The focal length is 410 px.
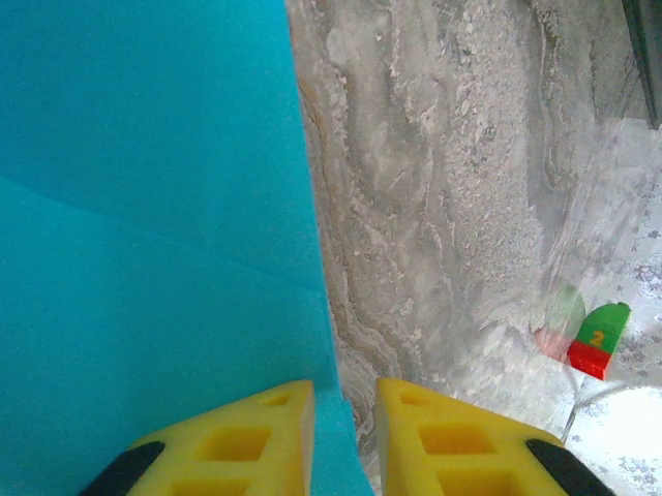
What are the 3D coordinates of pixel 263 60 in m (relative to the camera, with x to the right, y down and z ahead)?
(-0.011, -0.028, 0.060)

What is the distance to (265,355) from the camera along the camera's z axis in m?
0.077

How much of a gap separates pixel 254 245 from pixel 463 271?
94mm

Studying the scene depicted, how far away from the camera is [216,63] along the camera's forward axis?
0.055m

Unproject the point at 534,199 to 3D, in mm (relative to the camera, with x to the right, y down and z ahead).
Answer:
(86, -21, 175)

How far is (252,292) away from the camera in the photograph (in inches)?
2.77

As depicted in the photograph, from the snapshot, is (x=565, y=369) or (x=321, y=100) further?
(x=565, y=369)

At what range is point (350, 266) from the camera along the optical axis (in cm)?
9.3

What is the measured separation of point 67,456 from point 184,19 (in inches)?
2.45

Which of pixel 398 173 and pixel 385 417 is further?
pixel 398 173

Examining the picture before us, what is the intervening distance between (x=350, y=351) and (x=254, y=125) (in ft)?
0.209

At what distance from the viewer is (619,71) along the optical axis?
8.45 inches

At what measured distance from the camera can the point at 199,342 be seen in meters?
0.066

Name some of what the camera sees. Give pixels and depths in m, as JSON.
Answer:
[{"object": "paper", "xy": [155, 207], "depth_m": 0.055}, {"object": "red-and-green block", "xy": [598, 342], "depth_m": 0.383}]

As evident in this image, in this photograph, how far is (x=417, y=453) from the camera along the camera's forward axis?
0.195 feet

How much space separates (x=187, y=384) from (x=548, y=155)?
0.167 metres

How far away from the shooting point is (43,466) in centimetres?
5.5

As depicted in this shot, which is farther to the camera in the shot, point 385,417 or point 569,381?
point 569,381
